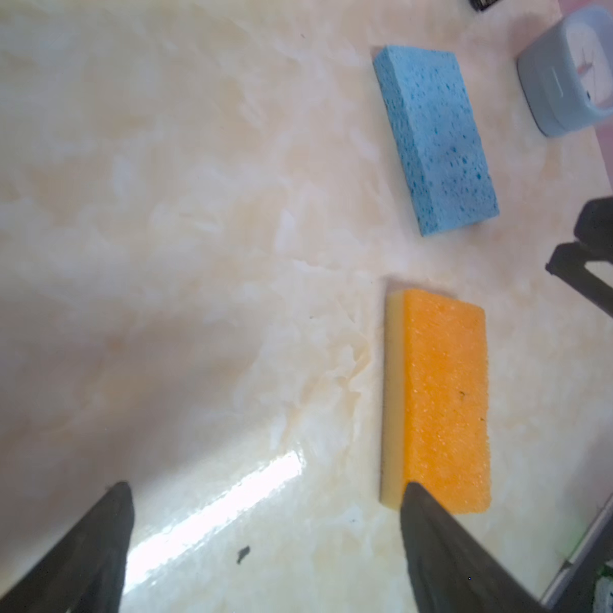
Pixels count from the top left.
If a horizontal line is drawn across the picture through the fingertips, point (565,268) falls above it.
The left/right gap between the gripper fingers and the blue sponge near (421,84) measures 4.4 in right.
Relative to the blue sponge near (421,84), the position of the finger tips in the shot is lower.
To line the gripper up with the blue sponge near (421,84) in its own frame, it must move 4.3 in up.
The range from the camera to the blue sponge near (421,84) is 9.2 in.
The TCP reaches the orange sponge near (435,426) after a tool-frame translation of 3.8 in right, 2.2 in down and 3.2 in forward.
